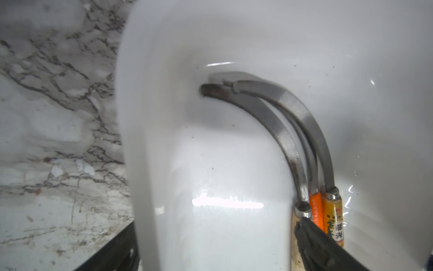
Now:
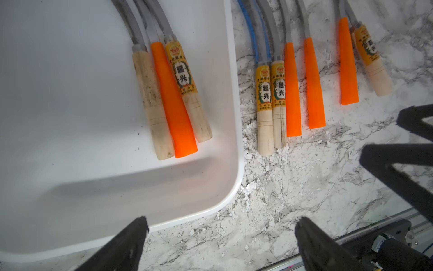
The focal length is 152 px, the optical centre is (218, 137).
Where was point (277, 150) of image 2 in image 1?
hidden
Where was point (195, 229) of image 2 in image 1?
out of view
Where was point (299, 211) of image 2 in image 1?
out of view
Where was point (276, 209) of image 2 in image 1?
out of view
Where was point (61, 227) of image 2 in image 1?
out of view
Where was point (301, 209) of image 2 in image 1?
out of view
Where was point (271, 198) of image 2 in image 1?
out of view
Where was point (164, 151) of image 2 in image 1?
out of view
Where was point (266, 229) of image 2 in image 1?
out of view
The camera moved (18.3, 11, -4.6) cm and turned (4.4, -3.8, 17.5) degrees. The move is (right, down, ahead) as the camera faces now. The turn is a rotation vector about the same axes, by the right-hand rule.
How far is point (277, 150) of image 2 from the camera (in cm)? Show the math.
Same point in image 1: hidden, so can't triangulate
Depth by eye ≈ 27.1 cm
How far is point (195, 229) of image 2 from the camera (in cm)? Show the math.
Same point in image 1: out of view, so can't triangulate
Depth by eye ≈ 24.3 cm
